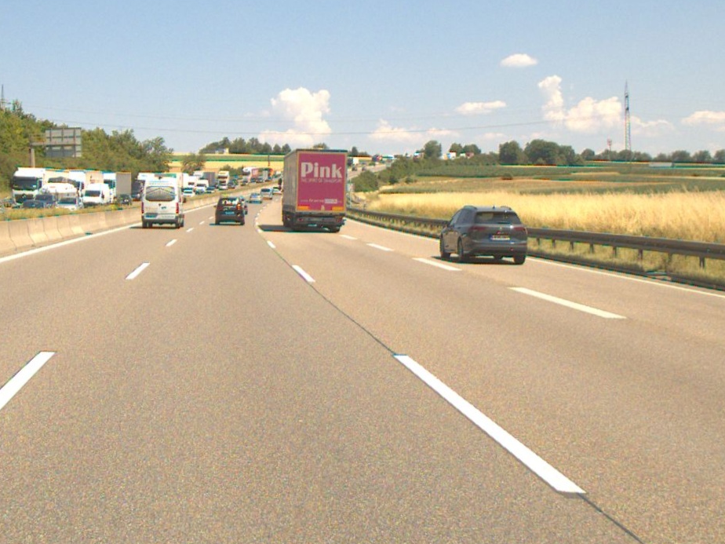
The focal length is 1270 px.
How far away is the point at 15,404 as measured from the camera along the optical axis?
9.28 m

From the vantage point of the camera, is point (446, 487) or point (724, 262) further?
point (724, 262)

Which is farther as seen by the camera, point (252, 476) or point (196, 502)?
point (252, 476)

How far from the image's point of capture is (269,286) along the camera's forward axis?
887 inches

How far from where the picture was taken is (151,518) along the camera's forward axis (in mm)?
6110

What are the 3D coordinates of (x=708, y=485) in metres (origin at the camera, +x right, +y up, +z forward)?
(1.89, -1.11, 7.29)

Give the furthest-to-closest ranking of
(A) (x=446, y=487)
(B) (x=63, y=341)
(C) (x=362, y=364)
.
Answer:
(B) (x=63, y=341), (C) (x=362, y=364), (A) (x=446, y=487)

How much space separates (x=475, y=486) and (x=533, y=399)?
3104mm

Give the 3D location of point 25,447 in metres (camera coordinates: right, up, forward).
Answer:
(-2.05, -1.02, 7.62)

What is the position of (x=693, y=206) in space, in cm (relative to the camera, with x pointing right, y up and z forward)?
(1005, 196, 3999)

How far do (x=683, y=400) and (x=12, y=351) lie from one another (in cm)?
634

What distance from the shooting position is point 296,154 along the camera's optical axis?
2429 inches

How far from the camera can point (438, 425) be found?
8.98 m

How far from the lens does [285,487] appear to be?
6.79m

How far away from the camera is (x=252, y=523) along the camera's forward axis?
615 centimetres

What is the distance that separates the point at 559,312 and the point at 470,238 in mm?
15433

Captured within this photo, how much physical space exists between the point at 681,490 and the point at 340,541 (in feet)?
7.37

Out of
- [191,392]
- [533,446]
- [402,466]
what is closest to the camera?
[402,466]

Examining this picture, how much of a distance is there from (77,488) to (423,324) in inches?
384

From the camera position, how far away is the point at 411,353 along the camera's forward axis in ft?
42.7

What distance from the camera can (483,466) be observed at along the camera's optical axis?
24.9ft

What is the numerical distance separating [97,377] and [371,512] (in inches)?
196

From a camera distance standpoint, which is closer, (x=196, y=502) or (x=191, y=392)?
(x=196, y=502)
